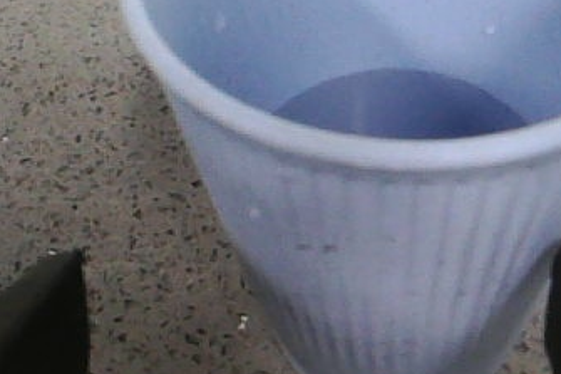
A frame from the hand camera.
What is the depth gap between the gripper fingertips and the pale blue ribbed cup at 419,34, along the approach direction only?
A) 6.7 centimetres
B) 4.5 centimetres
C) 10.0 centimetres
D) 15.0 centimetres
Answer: A) 6.7 centimetres
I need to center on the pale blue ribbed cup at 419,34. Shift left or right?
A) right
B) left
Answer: A) right
